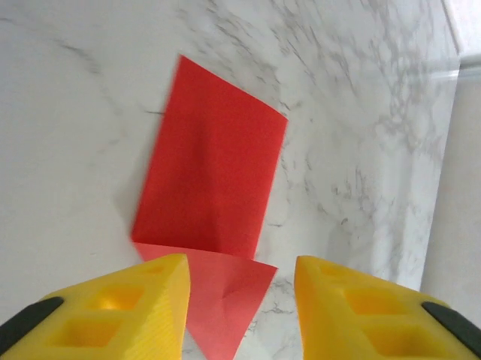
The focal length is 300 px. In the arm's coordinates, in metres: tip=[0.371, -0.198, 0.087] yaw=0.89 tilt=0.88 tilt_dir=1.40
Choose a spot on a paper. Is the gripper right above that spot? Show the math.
Paper: at (207, 185)
Going straight down, the gripper lands at: (133, 223)
Error right in the picture ≈ 0.048 m
Error up in the picture ≈ 0.014 m
Picture right, in the arm's axes = (cos(yaw), sin(yaw)) = (cos(0.89), sin(0.89)) = (0.629, 0.777)
Picture up, in the arm's axes = (-sin(yaw), cos(yaw)) = (-0.777, 0.629)
Move = error right * picture right + error up * picture up = 0.048 * (0.629, 0.777) + 0.014 * (-0.777, 0.629) = (0.019, 0.046) m
Goal = tip + move = (0.371, -0.198) + (0.019, 0.046) = (0.390, -0.152) m
Length of the move = sqrt(0.019^2 + 0.046^2) = 0.050 m
Lined up (within 0.02 m)? 0.050 >= 0.02, so no
